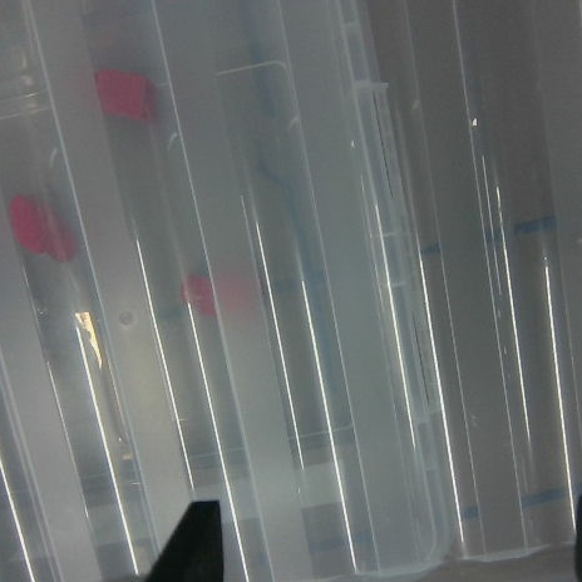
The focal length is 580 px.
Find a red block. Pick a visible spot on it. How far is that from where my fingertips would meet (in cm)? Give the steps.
Where the fingertips would meet: at (396, 515), depth ≈ 16.0 cm
Red block: at (126, 93), depth ≈ 31.1 cm
Ahead = object depth − fingertip depth = 31.1 − 16.0 = 15.1 cm
Right of the fingertips ≈ -13.5 cm
Down from the fingertips ≈ -17.0 cm
Total distance = √(ahead² + right² + down²) = √(15.1² + (-13.5)² + (-17.0)²) = 26.4 cm
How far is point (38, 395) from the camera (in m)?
0.341
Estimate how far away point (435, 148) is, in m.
0.316
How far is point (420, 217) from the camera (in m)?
0.323
